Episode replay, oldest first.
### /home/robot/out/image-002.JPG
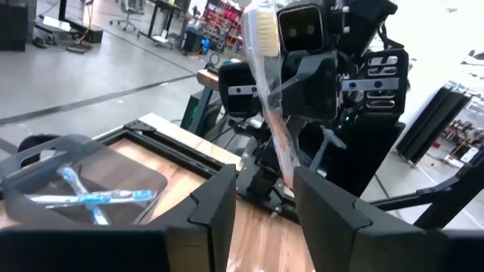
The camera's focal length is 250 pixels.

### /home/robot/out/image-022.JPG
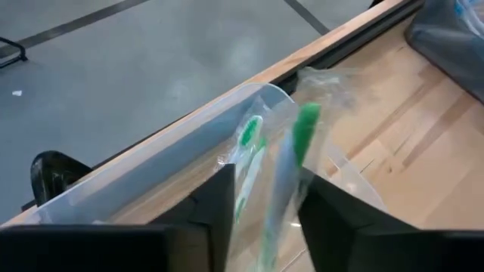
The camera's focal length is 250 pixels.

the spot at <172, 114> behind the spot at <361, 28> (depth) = 90 cm
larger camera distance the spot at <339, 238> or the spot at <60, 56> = The spot at <60, 56>
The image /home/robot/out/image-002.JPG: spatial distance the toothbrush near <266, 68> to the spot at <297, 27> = 12 cm
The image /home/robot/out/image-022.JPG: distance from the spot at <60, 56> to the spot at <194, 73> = 71 cm
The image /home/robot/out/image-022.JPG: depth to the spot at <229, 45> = 142 cm
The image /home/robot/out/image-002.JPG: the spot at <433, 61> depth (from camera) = 413 cm
